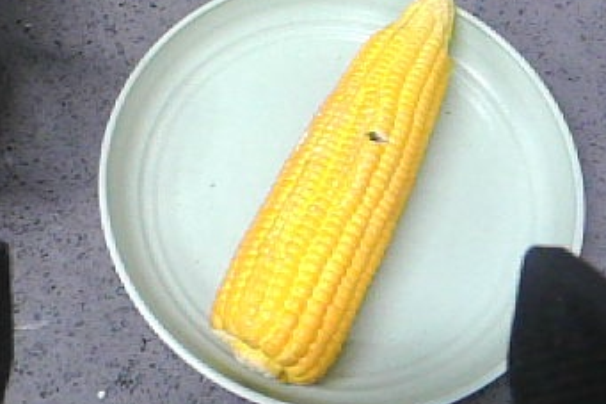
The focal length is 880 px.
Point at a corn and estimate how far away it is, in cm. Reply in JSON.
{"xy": [311, 250], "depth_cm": 31.6}
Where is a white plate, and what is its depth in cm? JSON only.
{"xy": [217, 105], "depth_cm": 39.1}
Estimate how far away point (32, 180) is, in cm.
38.2
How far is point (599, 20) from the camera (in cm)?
43.4
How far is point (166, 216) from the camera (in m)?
0.365
